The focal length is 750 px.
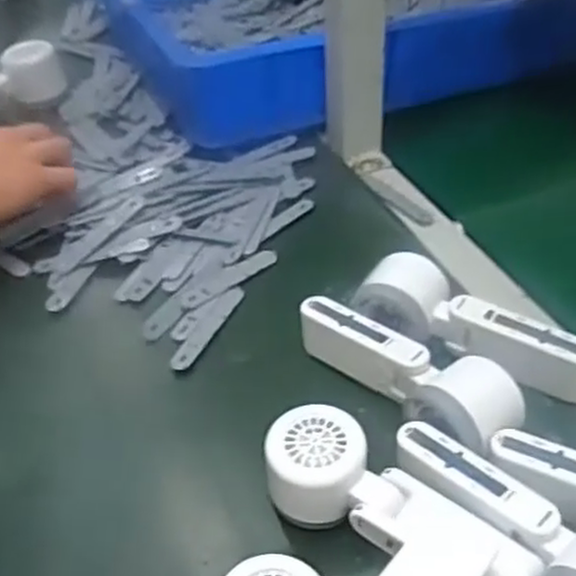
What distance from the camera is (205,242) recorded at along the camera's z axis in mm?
635

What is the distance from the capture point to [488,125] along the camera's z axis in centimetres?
81.8

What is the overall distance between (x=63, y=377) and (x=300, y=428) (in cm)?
19.4

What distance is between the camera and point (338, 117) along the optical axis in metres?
0.712

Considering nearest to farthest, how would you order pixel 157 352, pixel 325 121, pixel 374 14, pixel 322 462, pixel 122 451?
pixel 322 462 → pixel 122 451 → pixel 157 352 → pixel 374 14 → pixel 325 121

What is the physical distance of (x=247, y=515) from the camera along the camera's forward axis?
0.444 metres

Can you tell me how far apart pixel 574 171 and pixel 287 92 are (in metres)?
0.296

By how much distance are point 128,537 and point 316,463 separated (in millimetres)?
129

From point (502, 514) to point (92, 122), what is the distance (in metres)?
0.599

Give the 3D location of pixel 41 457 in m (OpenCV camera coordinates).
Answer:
(-0.159, 0.110, 0.474)

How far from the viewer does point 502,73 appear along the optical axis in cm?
82.3

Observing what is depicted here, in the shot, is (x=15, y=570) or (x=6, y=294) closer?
(x=15, y=570)

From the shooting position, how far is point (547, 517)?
37.5cm

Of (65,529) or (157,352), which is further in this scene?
(157,352)

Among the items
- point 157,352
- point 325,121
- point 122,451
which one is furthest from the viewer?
point 325,121

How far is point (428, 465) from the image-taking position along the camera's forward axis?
0.413 m

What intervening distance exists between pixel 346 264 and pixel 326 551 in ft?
0.861

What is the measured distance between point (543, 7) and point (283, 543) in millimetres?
622

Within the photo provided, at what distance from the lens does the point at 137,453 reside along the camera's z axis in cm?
48.3

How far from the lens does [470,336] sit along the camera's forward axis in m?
0.507

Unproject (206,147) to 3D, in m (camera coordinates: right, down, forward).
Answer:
(-0.075, -0.126, 0.719)

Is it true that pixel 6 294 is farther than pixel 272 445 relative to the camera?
Yes

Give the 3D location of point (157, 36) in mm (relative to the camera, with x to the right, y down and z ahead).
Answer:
(-122, -232, 749)
